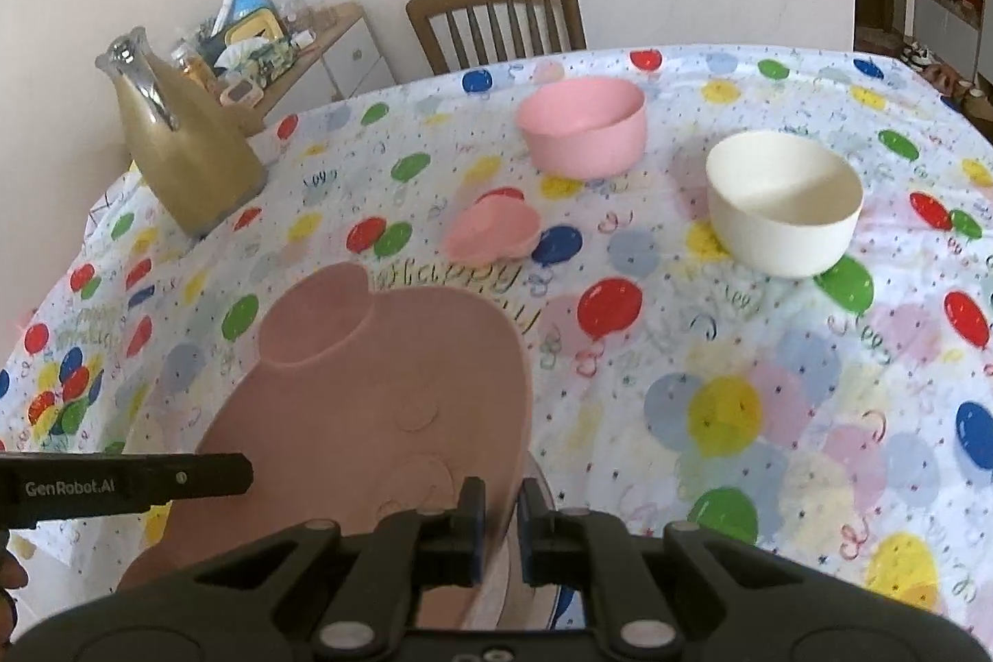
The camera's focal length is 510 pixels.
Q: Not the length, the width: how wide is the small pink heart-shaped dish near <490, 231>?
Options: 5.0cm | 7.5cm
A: 7.5cm
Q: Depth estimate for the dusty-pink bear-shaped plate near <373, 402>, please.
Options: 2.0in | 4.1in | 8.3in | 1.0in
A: 8.3in
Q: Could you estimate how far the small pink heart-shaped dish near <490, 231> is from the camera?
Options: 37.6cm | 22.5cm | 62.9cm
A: 37.6cm
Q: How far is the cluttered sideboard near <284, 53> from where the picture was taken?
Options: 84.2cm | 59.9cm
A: 84.2cm
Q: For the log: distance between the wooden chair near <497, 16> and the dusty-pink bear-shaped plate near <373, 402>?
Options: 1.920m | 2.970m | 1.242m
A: 1.242m
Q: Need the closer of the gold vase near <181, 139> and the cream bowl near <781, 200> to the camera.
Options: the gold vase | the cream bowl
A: the cream bowl
